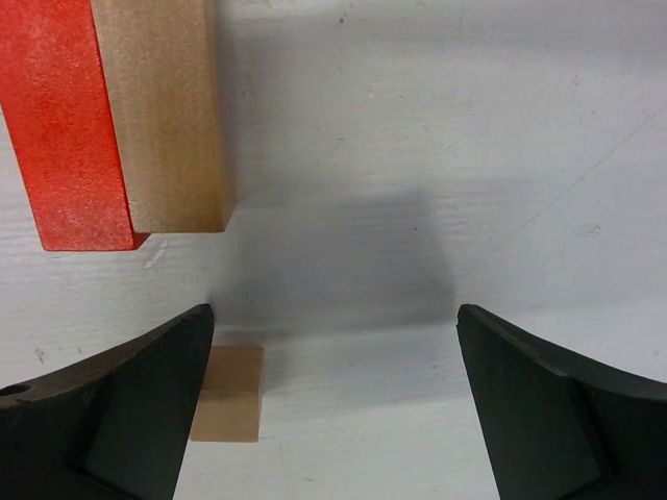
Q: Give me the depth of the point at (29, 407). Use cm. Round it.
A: 6 centimeters
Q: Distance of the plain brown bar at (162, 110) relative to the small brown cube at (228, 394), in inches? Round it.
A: 4 inches
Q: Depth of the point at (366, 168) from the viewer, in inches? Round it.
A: 5 inches
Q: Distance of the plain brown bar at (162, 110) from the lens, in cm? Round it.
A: 10 centimeters
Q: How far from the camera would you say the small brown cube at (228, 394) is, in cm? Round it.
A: 14 centimeters
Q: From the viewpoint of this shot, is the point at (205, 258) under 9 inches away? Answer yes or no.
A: yes
